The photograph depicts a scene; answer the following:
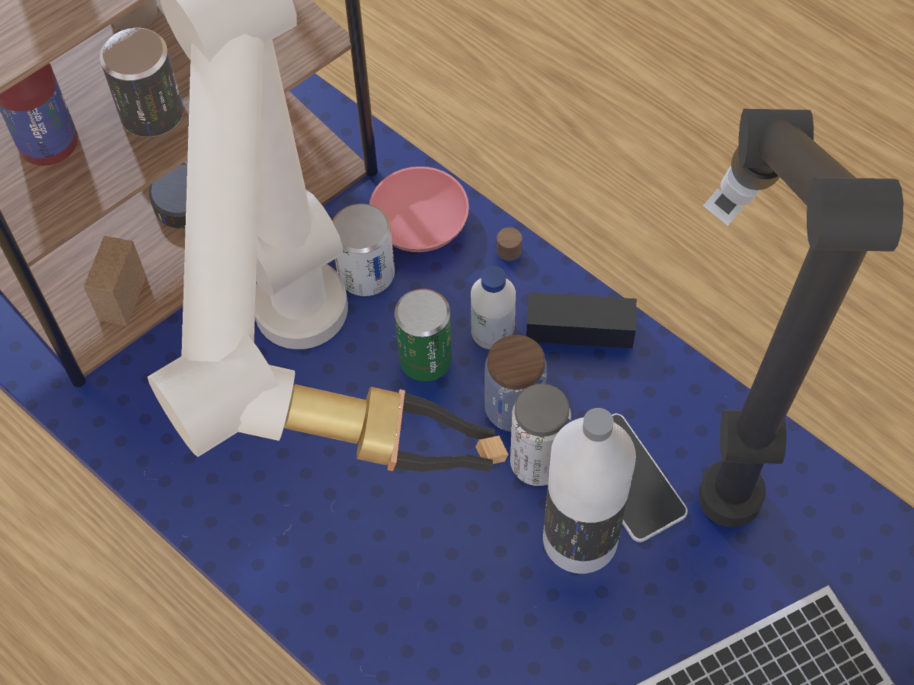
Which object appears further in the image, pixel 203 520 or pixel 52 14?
pixel 203 520

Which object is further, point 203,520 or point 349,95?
point 349,95

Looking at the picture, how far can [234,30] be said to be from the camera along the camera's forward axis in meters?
1.39

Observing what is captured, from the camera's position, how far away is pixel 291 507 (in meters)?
1.76

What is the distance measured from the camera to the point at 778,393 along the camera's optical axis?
1440 millimetres

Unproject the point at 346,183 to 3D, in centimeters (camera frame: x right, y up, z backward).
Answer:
(-14.8, 21.4, -197.7)

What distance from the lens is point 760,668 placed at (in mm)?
1639

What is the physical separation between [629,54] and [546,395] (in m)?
1.80

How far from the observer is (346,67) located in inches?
129.46

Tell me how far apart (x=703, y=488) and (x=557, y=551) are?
19.2 centimetres

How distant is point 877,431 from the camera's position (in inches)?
111.46

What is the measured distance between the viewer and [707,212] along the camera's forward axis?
3.08 meters

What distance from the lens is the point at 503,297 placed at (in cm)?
177.1

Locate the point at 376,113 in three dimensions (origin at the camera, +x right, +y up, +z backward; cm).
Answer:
(-17.6, 50.2, -322.4)

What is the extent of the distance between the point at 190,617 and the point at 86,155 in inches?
47.91

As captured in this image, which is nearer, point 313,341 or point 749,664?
point 749,664

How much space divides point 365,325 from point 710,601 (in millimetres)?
550
